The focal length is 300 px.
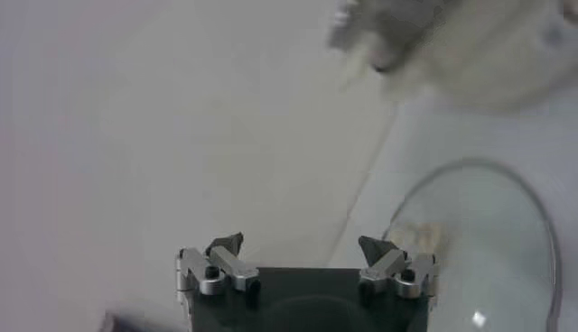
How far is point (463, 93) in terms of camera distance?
346 mm

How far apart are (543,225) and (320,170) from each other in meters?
0.452

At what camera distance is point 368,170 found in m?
0.684

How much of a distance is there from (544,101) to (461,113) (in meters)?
0.128

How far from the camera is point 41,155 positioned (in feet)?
2.160

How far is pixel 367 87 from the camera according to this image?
66.0 cm

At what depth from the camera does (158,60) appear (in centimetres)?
63.5

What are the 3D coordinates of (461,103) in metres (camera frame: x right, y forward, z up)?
(0.224, 0.385, 0.084)

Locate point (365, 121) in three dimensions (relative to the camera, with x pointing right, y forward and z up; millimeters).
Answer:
(169, 671, 104)

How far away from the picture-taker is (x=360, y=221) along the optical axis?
24.88 inches

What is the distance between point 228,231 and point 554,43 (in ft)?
2.104

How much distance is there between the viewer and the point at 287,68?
0.651 m

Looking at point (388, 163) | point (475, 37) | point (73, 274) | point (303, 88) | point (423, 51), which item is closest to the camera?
point (475, 37)

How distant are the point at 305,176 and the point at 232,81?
0.878ft

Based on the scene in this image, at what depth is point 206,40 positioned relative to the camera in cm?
64.0

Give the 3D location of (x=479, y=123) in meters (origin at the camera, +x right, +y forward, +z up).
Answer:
(0.252, 0.393, 0.059)

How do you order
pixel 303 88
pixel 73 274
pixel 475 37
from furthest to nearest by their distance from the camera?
pixel 73 274 → pixel 303 88 → pixel 475 37

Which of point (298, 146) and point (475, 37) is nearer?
point (475, 37)

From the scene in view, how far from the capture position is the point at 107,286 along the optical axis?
2.368 ft

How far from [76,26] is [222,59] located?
0.299 meters

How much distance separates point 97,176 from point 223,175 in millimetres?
294

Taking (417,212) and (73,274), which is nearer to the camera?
(417,212)

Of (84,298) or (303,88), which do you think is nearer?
(303,88)
